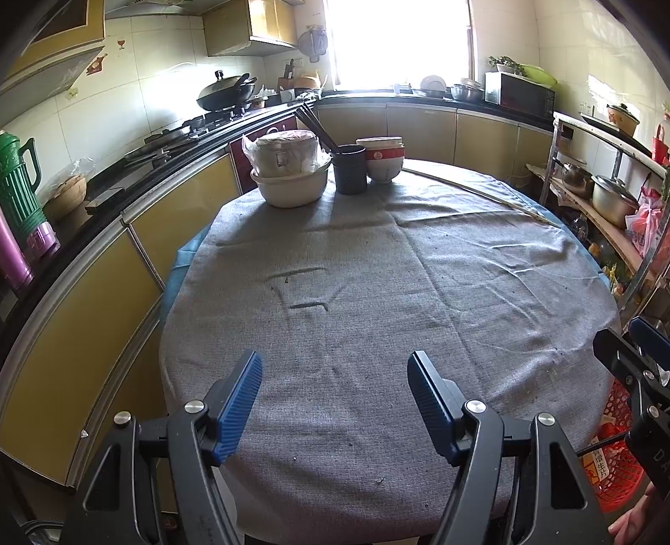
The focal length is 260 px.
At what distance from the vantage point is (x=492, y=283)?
1.116ft

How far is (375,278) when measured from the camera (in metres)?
0.37

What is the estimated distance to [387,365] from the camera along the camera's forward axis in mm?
265

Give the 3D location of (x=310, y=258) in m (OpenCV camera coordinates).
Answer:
(-0.038, -0.023, 0.418)

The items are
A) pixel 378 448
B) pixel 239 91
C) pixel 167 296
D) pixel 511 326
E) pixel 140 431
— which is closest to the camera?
pixel 140 431

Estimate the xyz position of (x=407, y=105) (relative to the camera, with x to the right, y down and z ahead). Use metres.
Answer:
(0.433, -1.014, 1.301)

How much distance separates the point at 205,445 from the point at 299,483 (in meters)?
0.18

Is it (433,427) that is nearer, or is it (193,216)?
(433,427)

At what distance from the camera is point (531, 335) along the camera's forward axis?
26.3 cm

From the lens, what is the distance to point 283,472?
0.18 metres

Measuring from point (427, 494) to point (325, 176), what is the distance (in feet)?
1.89

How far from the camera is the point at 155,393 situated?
1.553 ft

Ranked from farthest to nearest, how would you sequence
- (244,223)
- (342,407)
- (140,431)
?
(244,223)
(342,407)
(140,431)

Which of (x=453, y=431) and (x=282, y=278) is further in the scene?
(x=282, y=278)

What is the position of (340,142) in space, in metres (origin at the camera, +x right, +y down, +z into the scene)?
(0.038, -0.832, 1.536)

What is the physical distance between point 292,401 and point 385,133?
159.9 centimetres

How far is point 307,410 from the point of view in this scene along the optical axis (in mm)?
234

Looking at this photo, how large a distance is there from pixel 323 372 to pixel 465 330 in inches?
6.94

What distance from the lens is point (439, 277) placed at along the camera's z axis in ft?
1.18

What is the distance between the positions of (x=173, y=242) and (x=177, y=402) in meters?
0.43

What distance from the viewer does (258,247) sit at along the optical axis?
1.498ft

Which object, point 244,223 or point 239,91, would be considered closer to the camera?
point 244,223

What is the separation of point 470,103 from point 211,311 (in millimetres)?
1912
